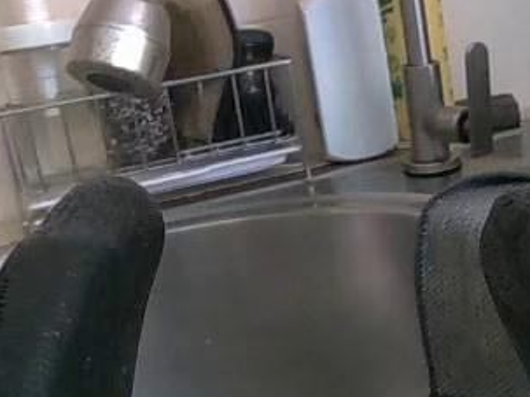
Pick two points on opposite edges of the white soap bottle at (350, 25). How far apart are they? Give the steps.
True span ≈ 5.3 cm
Endpoints: (306, 34), (378, 21)
Apparent span = √((378 − 306)² + (34 − 21)²) = 73 px
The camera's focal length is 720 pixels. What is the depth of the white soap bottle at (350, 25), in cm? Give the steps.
Distance from the camera = focal length × true span ÷ apparent span = 720 × 5.3 ÷ 73 = 52.3 cm
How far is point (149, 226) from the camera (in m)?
0.100
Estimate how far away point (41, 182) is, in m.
0.478
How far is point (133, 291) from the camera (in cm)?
8.9
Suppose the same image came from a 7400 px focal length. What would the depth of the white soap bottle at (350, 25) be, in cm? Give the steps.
Distance from the camera = focal length × true span ÷ apparent span = 7400 × 5.3 ÷ 73 = 537.3 cm
